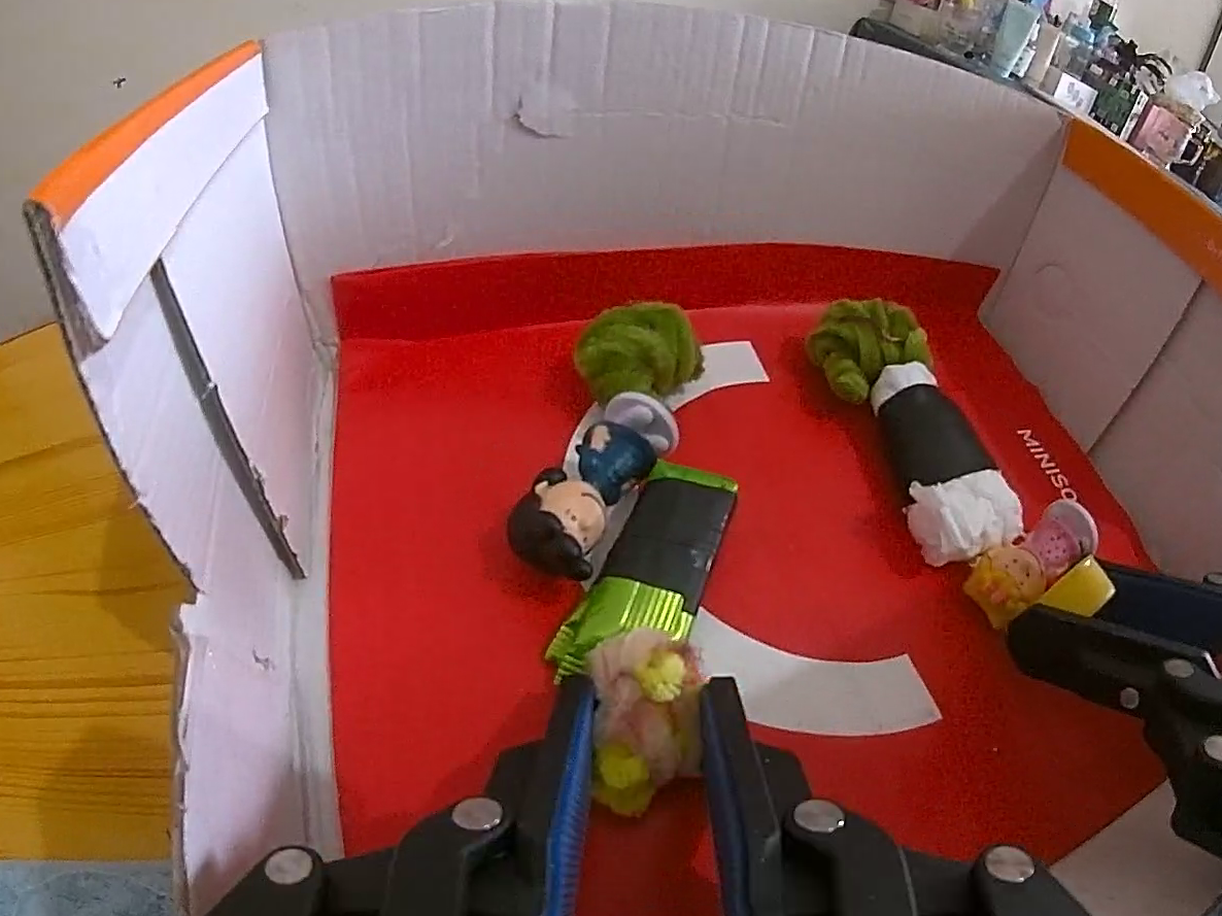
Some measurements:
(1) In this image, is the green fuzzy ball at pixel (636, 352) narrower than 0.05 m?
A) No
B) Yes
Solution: B)
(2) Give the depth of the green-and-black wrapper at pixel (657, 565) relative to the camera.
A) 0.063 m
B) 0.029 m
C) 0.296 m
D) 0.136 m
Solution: D)
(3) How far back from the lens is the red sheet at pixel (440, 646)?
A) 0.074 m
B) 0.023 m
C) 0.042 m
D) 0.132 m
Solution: D)
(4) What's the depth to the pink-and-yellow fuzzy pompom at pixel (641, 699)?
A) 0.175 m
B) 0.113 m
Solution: B)
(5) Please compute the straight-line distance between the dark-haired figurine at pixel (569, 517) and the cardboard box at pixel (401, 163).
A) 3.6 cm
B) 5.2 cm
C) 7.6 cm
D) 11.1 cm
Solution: D)
